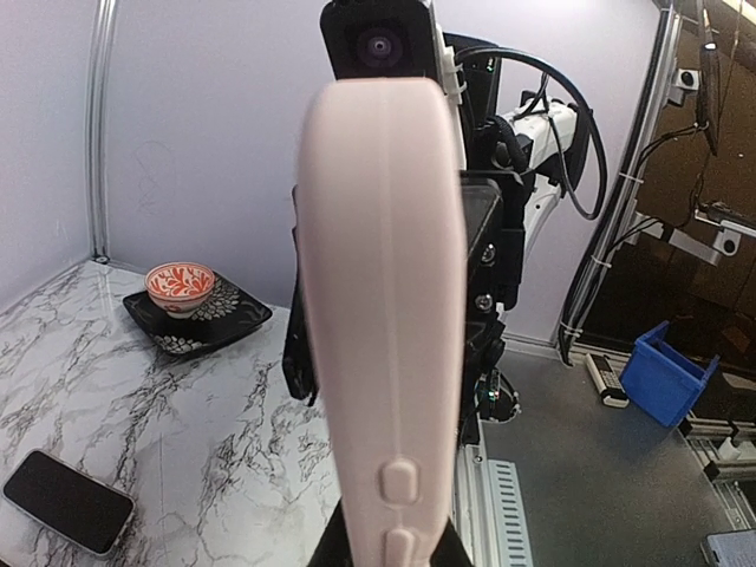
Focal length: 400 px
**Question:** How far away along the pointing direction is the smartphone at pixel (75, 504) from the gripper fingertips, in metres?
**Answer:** approx. 0.092 m

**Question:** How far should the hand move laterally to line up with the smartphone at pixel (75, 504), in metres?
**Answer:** 0.300 m to the left

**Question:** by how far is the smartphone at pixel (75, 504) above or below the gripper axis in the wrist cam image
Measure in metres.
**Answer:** 0.209 m down

